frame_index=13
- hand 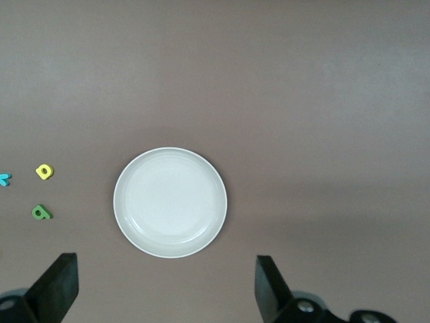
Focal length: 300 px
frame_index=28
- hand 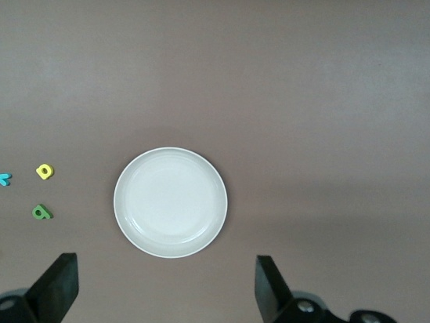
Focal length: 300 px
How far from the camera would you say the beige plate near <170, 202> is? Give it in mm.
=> 547 millimeters
